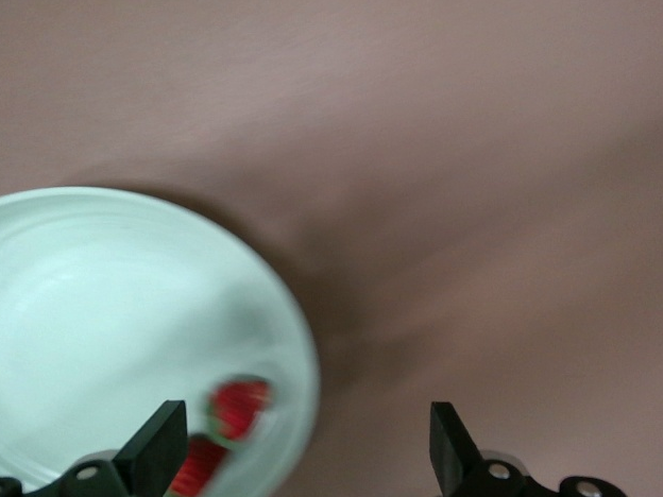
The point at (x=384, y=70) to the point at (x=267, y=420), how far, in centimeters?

approx. 19.0 cm

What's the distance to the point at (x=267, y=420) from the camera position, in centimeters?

approx. 22.3 cm

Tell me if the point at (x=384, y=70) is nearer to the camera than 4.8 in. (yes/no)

no

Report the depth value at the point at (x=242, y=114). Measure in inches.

approx. 7.7 in

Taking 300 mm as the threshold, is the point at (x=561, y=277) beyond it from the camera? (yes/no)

no

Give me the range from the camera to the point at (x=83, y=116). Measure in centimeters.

approx. 18.8 cm

